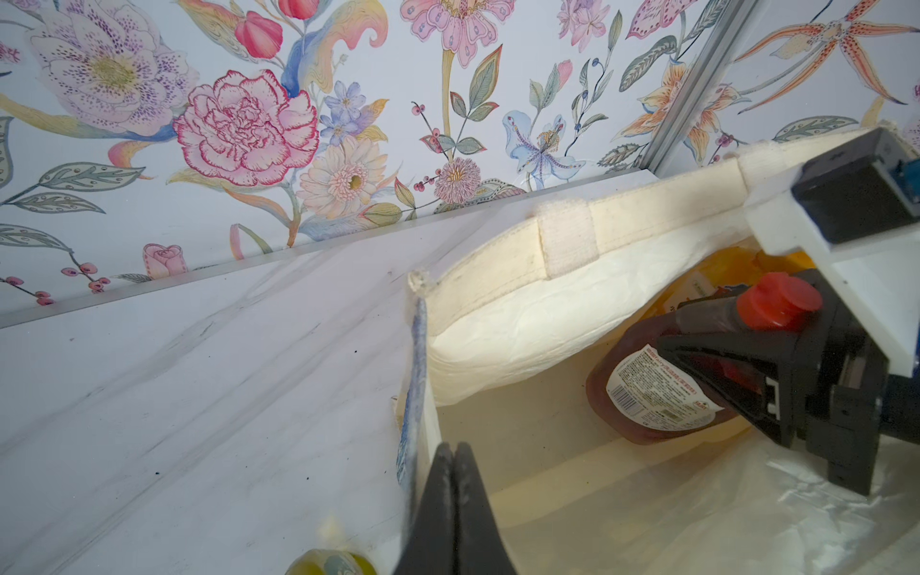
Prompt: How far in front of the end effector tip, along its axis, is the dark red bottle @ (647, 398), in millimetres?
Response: Around 133 millimetres

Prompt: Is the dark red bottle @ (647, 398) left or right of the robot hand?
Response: Right

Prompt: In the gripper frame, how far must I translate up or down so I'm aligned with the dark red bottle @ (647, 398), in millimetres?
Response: Down 112 millimetres

